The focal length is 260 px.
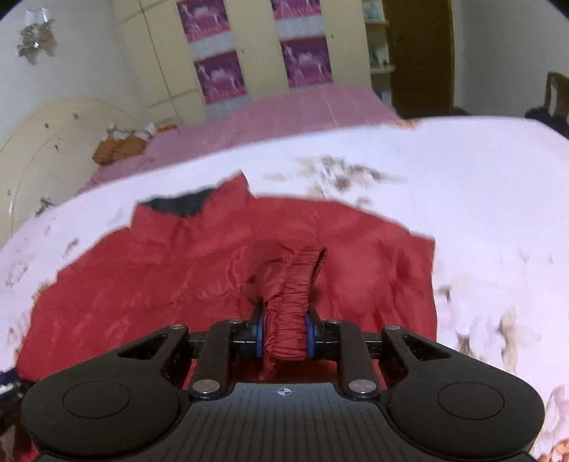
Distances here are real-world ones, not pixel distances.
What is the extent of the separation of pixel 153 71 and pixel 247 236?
7.963ft

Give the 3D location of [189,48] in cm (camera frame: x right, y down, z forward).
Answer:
(-81.2, -166.4, 167.9)

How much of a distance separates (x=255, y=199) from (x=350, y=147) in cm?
20.7

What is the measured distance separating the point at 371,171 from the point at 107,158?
1.752 m

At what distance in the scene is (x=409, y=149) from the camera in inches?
15.29

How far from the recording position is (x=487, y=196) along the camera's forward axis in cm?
27.5

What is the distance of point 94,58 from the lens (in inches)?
47.75

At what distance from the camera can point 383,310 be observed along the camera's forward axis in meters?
0.191

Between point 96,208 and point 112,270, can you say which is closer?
point 112,270

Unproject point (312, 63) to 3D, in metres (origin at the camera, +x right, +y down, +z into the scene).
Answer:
(0.222, -1.524, 1.830)

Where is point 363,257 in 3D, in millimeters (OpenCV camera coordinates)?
(71, 11, 234)

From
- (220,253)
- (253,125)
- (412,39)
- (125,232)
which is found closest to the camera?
(220,253)

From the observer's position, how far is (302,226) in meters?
0.280

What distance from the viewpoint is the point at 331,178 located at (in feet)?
1.190

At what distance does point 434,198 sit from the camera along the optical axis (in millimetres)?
294

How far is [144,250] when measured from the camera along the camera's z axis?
0.965 ft

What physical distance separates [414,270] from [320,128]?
108.8cm

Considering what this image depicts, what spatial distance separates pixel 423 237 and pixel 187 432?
0.250m

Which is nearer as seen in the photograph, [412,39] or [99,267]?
[99,267]

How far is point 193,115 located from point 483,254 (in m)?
2.484

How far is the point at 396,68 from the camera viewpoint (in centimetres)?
211.5

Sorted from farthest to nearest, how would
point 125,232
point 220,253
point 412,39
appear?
1. point 412,39
2. point 125,232
3. point 220,253

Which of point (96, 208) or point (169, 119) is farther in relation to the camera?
point (169, 119)
